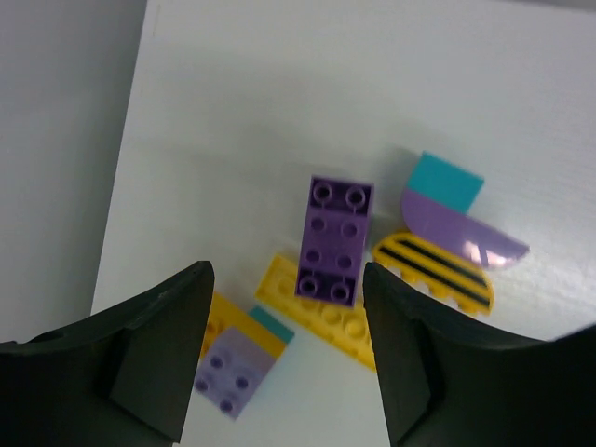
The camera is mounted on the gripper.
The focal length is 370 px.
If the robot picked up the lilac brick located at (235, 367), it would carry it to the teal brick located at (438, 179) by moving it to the right in the frame.
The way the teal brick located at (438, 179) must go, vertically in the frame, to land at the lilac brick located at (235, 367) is down.
